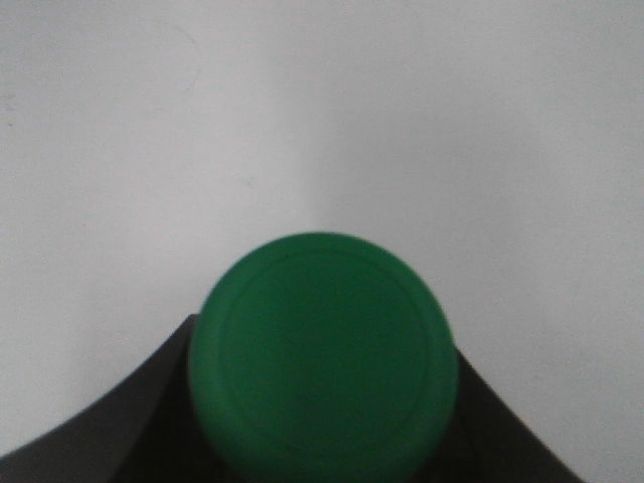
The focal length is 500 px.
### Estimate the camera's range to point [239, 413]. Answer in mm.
70 millimeters

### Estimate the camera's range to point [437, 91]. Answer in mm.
192 millimeters

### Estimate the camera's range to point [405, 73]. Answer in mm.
195 millimeters

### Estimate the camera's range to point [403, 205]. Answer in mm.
170 millimeters

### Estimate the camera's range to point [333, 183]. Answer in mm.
172 millimeters

